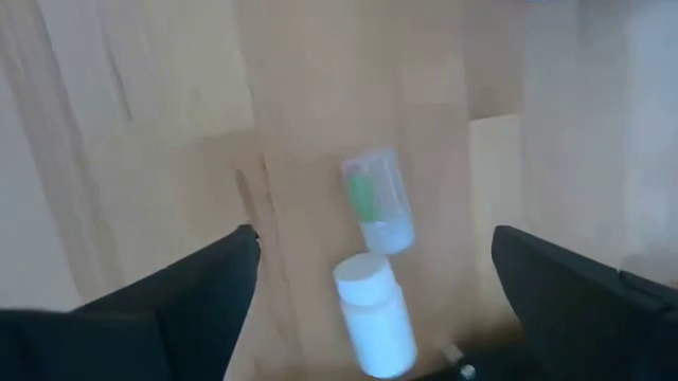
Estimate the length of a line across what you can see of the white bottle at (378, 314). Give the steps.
Physical size ≈ 3.8 cm
Opposite edges: (346, 324), (406, 307)
Size in pixels = sqrt((406 - 346)^2 + (324 - 307)^2) = 62 px
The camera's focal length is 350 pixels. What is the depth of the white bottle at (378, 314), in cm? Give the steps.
Distance = focal length * physical size / size in pixels = 350 * 3.8 / 62 = 21.5 cm
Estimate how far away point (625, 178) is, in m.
0.27
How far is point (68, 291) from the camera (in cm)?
18.8
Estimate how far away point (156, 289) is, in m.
0.07
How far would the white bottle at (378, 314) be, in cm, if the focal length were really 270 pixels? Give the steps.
Distance = focal length * physical size / size in pixels = 270 * 3.8 / 62 = 16.5 cm
